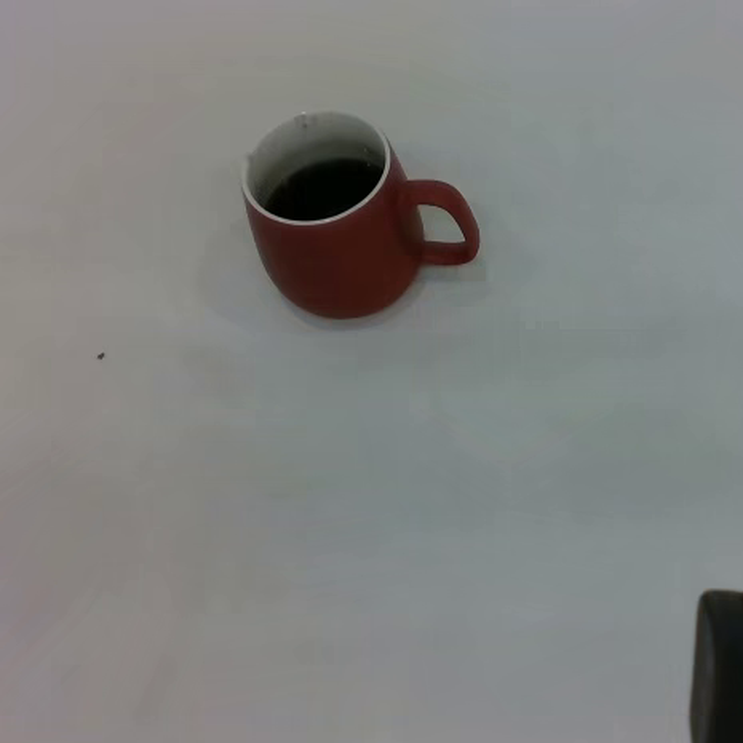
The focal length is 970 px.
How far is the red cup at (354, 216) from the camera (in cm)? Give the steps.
Physical span ≈ 11.4 cm
Edges: (300, 116), (398, 295)
Apparent span = √((398 − 300)² + (295 − 116)²) = 204 px
Depth = focal length × physical span / apparent span = 970 × 11.4 / 204 = 54.2 cm
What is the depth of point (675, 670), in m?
0.465
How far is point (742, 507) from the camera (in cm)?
50.3
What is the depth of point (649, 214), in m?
0.597
